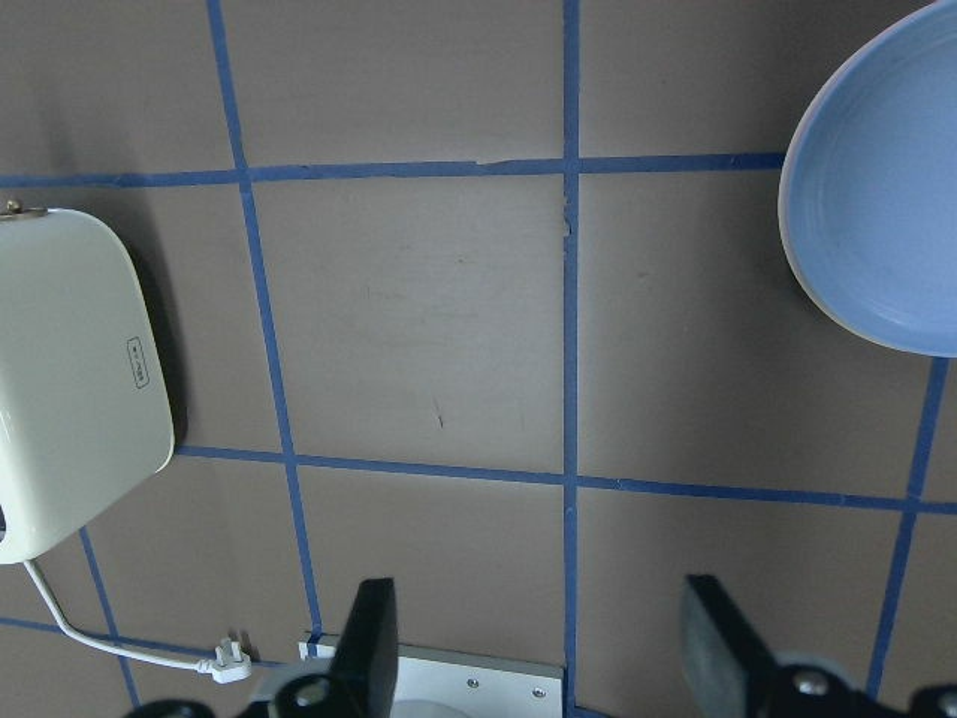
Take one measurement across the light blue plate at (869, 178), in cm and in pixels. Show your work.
True size ~ 16.8 cm
Opposite edges: (868, 44), (868, 338)
Apparent size = 338 - 44 = 294 px
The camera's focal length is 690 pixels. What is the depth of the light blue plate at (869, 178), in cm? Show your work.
Distance from the camera = focal length * true size / apparent size = 690 * 16.8 / 294 = 39.4 cm
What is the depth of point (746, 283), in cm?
45.9
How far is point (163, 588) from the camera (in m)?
0.692
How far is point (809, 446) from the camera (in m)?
0.490
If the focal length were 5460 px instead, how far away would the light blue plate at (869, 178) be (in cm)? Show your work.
Distance from the camera = focal length * true size / apparent size = 5460 * 16.8 / 294 = 312.0 cm
